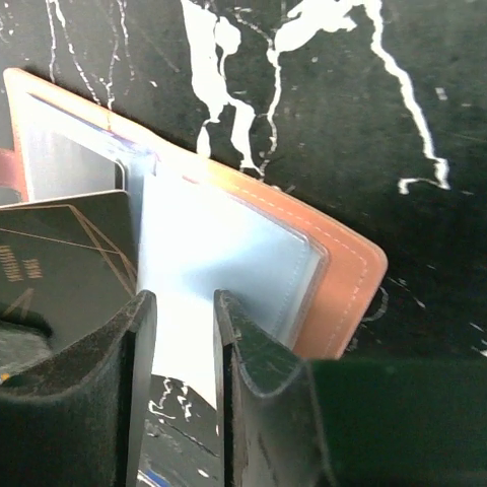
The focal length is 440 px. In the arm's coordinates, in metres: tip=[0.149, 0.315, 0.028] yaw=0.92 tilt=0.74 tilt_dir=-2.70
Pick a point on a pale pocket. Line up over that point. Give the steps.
Pale pocket: pixel (230, 244)
Where the gripper would land: (191, 292)
Gap right in the image ~ 0.013 m
Gap up in the image ~ 0.024 m
Image right, in the arm's axes = (cos(yaw), sin(yaw)) = (cos(0.92), sin(0.92)) = (0.606, 0.796)
Image up, in the arm's axes = (-sin(yaw), cos(yaw)) = (-0.796, 0.606)
Move = gap right * image right + gap up * image up = 0.013 * (0.606, 0.796) + 0.024 * (-0.796, 0.606) = (-0.011, 0.025) m
Goal = tip + move = (0.149, 0.315) + (-0.011, 0.025) = (0.138, 0.340) m
Length of the move = sqrt((-0.011)**2 + 0.025**2) = 0.027 m
Lined up before the move (within 0.02 m)? 0.027 >= 0.02, so no
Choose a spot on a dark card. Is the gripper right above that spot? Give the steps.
Dark card: pixel (43, 266)
Where the gripper would land: (191, 292)
Gap right in the image ~ -0.035 m
Gap up in the image ~ 0.014 m
Image right, in the arm's axes = (cos(yaw), sin(yaw)) = (cos(0.92), sin(0.92)) = (0.606, 0.796)
Image up, in the arm's axes = (-sin(yaw), cos(yaw)) = (-0.796, 0.606)
Move = gap right * image right + gap up * image up = -0.035 * (0.606, 0.796) + 0.014 * (-0.796, 0.606) = (-0.032, -0.019) m
Goal = tip + move = (0.149, 0.315) + (-0.032, -0.019) = (0.117, 0.296) m
Length of the move = sqrt((-0.032)**2 + (-0.019)**2) = 0.037 m
Lined up (within 0.02 m)? 0.037 >= 0.02, so no
